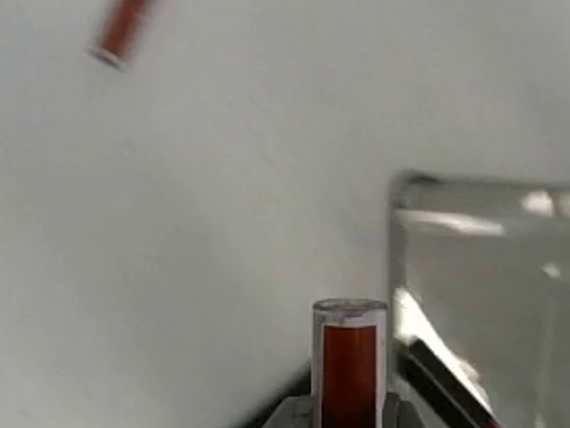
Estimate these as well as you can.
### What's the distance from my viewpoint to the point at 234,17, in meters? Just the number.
0.35

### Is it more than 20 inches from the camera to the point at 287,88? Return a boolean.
False

